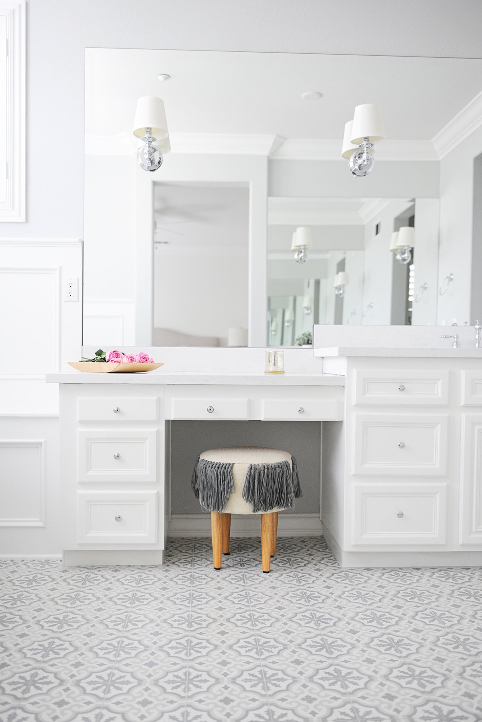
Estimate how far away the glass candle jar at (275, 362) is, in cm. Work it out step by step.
Opposite edges: (274, 350), (274, 373)
True span: about 10.6 cm
Apparent span = 373 - 350 = 23 px
Focal length: about 560 px
Depth = focal length * true span / apparent span = 560 * 10.6 / 23 = 258.1 cm
